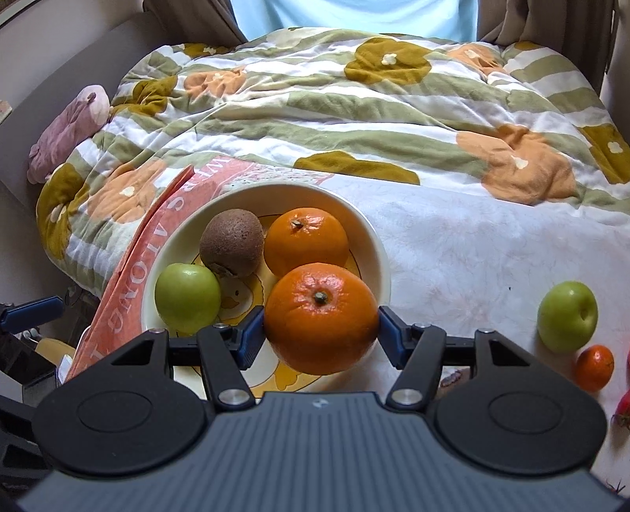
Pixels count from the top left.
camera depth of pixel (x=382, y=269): 19.7 centimetres
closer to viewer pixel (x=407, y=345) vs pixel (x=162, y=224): pixel (x=407, y=345)
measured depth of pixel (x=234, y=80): 83.2 centimetres
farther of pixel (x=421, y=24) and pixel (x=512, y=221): pixel (x=421, y=24)
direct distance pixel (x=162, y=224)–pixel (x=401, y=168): 42.3 centimetres
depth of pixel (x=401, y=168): 53.0 centimetres
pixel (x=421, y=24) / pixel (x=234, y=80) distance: 88.7 centimetres
